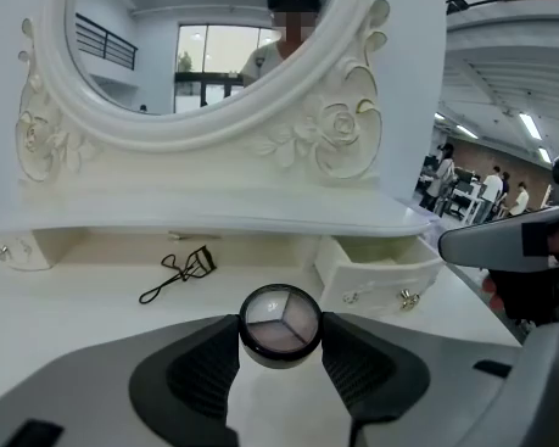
[request] Find the depth of the black eyelash curler at pixel (184, 273). A rough figure will do.
[reply] About 20 centimeters
[request] What's the 3D distance the round eyeshadow compact at pixel (280, 324) to the black eyelash curler at pixel (184, 273)? A rough figure will do.
[reply] About 16 centimeters
[request] Give the 3D distance separating the small drawer at pixel (380, 275) and the spot at (266, 196). A rough figure will do.
[reply] About 16 centimeters
[request] Tell me how far into the scene the spot at (389, 68) sits, measured from the camera. A rough figure will do.
[reply] About 25 centimeters
[request] How far off is the small drawer at pixel (380, 275) from whoever took this picture? A rough figure will do.
[reply] About 15 centimeters
[request] What's the camera depth reading for the round eyeshadow compact at pixel (280, 324)? A rough figure will do.
[reply] About 9 centimeters
[request] I want to know how far the spot at (216, 302) is from the camera. A rough figure will do.
[reply] About 19 centimeters
